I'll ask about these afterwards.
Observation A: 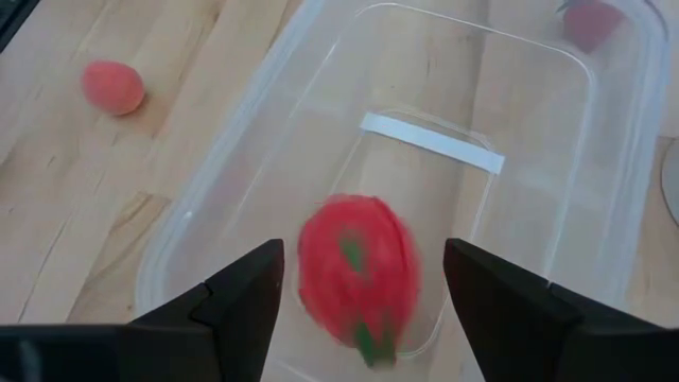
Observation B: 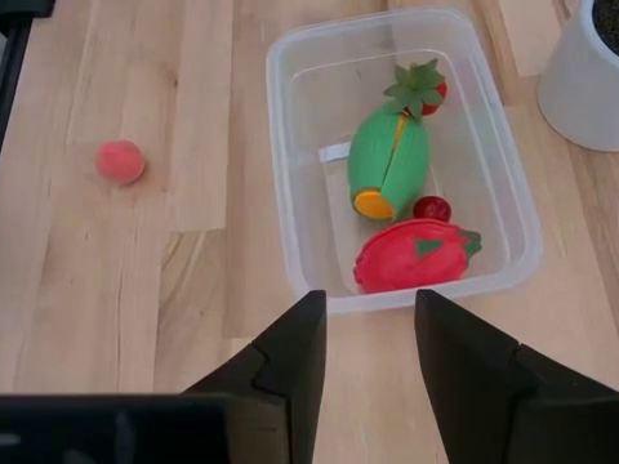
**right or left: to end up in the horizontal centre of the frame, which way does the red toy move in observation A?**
Right

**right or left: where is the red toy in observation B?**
Right

